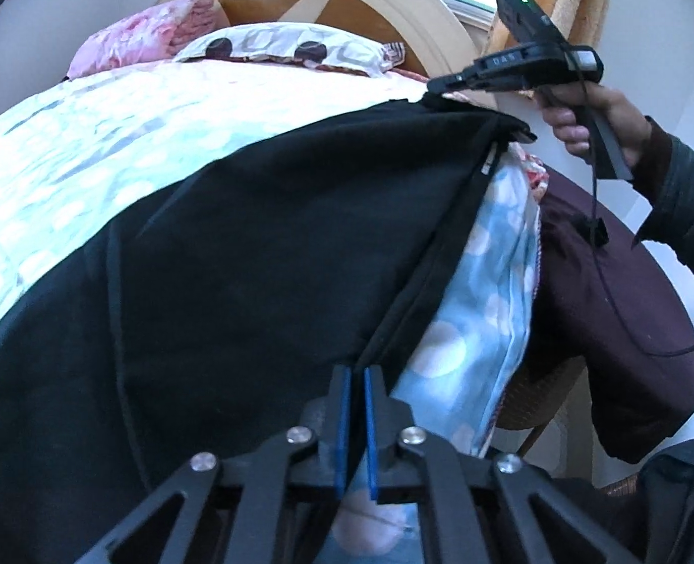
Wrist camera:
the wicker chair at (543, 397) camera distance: 0.432 m
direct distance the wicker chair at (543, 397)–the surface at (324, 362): 0.495 m
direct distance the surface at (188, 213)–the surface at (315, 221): 0.070 m
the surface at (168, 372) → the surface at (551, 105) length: 0.358 m
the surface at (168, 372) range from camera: 0.104 m
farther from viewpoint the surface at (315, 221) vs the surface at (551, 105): The surface at (551, 105)
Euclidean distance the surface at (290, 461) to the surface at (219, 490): 0.020 m
